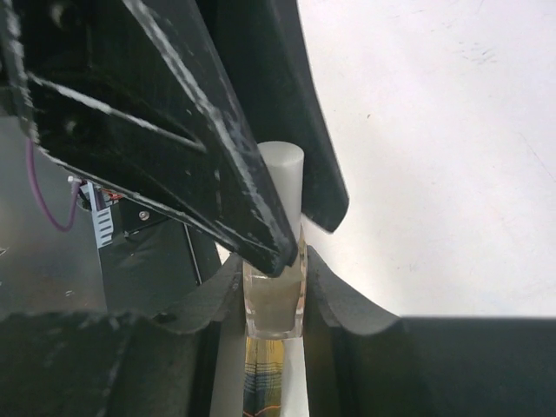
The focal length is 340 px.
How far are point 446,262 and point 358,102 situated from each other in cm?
26.1

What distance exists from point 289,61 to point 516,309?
1.410 feet

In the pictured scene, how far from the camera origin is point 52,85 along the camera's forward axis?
93 mm

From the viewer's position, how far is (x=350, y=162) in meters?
0.480

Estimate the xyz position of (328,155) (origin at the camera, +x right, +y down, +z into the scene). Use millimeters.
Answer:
(16, -18, 109)

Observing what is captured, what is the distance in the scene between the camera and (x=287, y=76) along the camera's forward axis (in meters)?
0.102

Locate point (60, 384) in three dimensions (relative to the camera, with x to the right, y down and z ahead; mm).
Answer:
(-20, 15, 30)

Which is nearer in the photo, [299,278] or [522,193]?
[299,278]

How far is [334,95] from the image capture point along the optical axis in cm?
52.1

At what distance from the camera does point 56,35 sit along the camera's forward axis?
85mm

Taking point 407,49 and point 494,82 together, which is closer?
point 494,82

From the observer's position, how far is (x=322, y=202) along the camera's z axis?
118 millimetres

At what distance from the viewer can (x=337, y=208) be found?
0.383 ft

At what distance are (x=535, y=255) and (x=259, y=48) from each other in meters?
0.452

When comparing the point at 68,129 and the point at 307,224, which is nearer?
the point at 68,129

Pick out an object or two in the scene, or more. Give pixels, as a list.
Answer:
- clear nail-polish bottle (275, 304)

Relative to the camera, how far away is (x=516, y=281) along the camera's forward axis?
1.315 feet

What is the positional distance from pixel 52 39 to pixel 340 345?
0.099m
